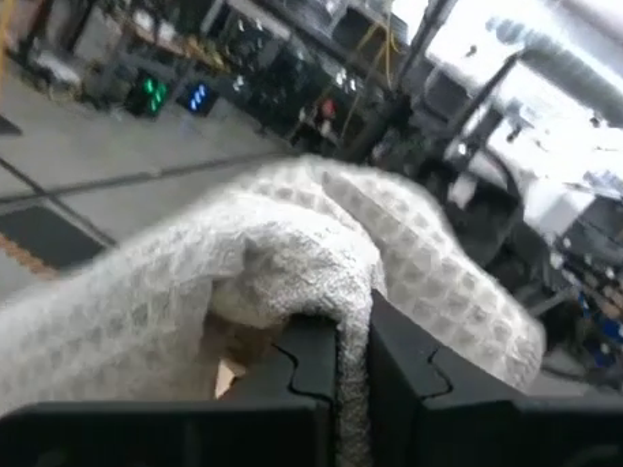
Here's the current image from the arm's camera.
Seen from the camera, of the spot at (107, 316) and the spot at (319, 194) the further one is the spot at (319, 194).
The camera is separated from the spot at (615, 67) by 3.44 m.
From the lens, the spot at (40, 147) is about 2.71 m away.
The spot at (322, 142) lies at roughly 5.20 m from the camera.
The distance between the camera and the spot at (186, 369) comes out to 0.10 m.
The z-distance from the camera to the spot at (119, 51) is 3.70 m.
